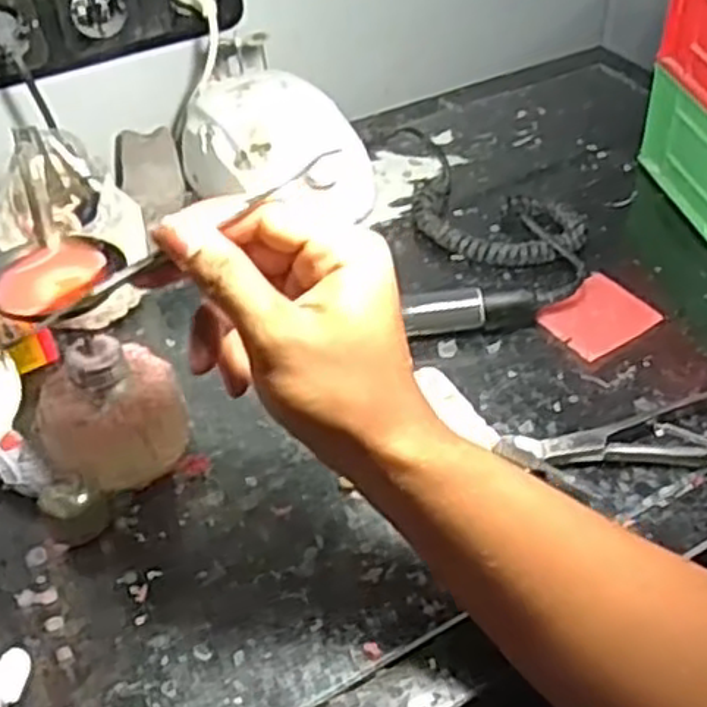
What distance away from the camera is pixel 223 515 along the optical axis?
48.7 centimetres

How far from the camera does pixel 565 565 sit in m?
0.364

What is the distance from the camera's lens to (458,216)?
2.232 ft

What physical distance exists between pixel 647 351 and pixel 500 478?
22.5cm

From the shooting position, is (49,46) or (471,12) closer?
(49,46)

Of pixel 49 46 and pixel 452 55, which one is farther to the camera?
pixel 452 55

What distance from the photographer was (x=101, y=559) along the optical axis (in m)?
0.472

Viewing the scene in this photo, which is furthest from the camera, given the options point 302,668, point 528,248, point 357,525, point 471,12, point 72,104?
point 471,12

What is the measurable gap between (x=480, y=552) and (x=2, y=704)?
8.49 inches

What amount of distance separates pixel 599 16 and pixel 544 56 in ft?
0.260

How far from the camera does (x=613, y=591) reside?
36.3 centimetres

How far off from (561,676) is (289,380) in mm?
170

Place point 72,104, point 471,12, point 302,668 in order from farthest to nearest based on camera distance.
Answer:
point 471,12 > point 72,104 > point 302,668

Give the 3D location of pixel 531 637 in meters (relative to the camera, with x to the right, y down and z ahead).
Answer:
(0.075, 0.119, 0.378)

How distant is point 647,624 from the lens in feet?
1.181

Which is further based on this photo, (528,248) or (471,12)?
(471,12)

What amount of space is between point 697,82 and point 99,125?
0.447 metres

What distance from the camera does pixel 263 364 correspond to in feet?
1.219

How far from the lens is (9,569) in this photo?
47.3 centimetres

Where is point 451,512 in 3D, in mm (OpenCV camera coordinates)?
(40, 65, 373)

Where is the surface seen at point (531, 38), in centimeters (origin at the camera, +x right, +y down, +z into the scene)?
(17.3, -30.4, 86.9)

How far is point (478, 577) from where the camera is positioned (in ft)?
1.245

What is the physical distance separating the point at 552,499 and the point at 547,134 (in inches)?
17.93
